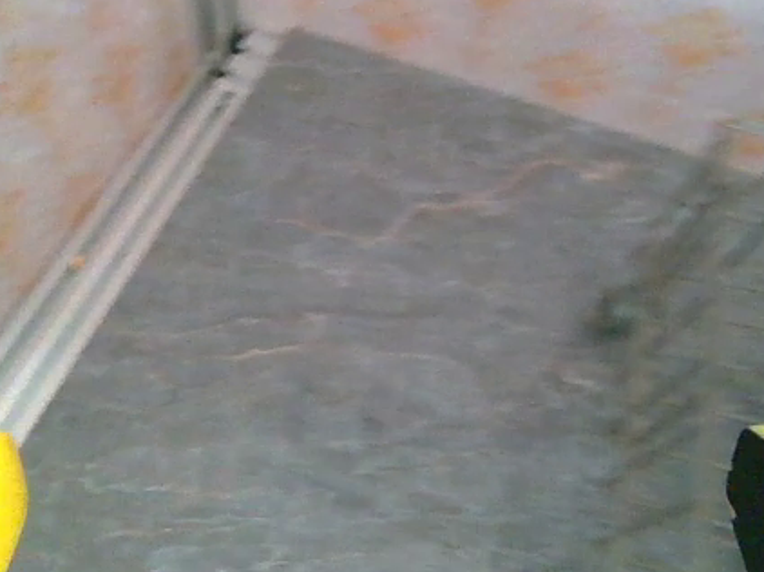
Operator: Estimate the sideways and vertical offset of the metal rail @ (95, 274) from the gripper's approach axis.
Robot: left 7.3 inches, then down 6.9 inches
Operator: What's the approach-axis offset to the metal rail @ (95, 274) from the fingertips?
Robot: 12.9 inches
